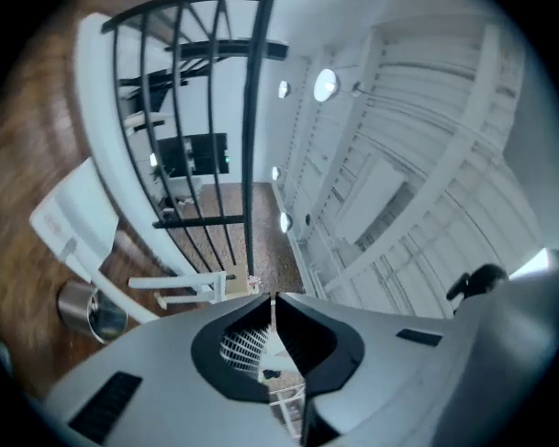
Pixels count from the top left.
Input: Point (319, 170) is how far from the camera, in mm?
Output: 3738 millimeters
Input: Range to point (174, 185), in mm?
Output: 5359 millimeters
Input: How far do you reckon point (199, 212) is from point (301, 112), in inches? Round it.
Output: 208 inches
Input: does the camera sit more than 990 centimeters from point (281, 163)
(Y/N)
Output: N
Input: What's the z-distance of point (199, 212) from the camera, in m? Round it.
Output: 1.01 meters
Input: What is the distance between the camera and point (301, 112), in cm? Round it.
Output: 419 centimeters
